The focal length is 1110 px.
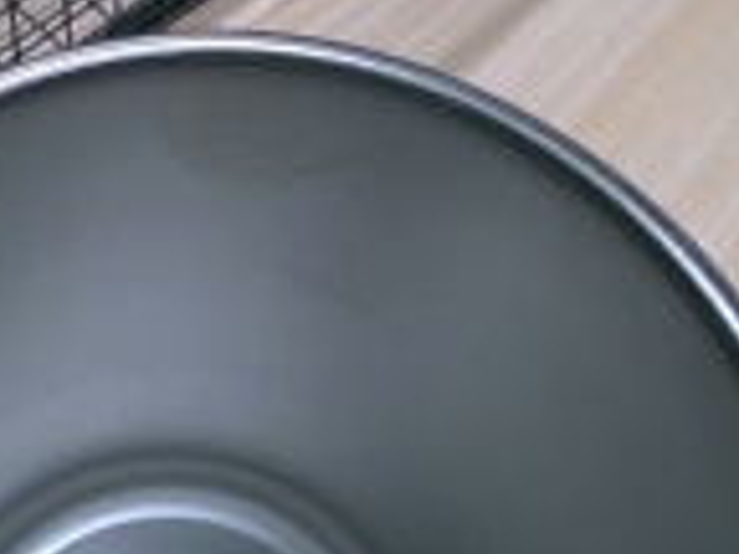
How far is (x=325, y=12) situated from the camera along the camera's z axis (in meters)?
0.246

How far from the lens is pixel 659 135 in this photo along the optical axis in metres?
0.244

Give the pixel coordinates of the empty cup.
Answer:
(243, 453)

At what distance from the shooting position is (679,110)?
0.249 metres

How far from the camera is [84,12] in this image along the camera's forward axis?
23.1cm

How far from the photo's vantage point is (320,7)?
0.247 metres

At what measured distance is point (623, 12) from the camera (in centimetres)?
26.2
